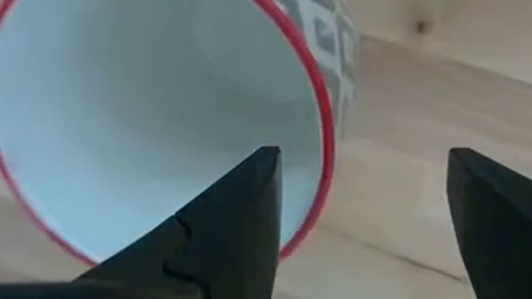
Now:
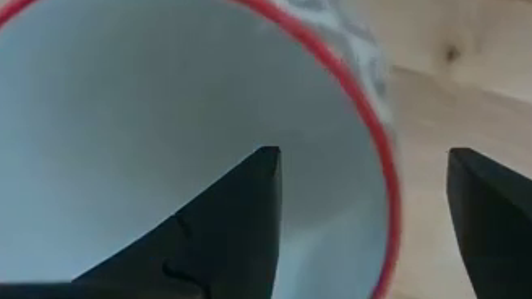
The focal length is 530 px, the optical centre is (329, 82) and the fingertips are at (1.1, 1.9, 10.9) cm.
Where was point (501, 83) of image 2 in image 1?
[468, 54]
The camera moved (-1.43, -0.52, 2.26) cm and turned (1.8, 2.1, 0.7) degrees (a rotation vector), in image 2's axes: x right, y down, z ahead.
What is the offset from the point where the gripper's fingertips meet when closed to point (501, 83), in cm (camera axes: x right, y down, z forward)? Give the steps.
Match in image 1: (468, 54)
Lens distortion: small
With the camera's turn undone = (468, 54) rotated by (-1.8, -2.1, -0.7) degrees = (447, 69)
Disparity in x = 447 - 501 = -54 px
Pixels from centre = 447 - 329 = 118 px
Depth = (focal length * move right - pixels from centre * move ahead) / disparity = (530 * (-1.43) - 118 * 2.26) / (-54) = (-757.9 - 266.68) / (-54) = -1024.58 / (-54) = 19.0 cm
Right of the camera = (x - centre x) * depth / focal length = (501 - 329) * 19.0 / 530 = 6.2 cm
Down from the camera = (y - centre y) * depth / focal length = (83 - 82) * 19.0 / 530 = 0.0 cm
From the fingertips = (right, down, depth) - fingertips = (6.2, 0.0, 19.0) - (1.1, 1.9, 10.9) = (5.1, -1.9, 8.1) cm
Between the fingers? no
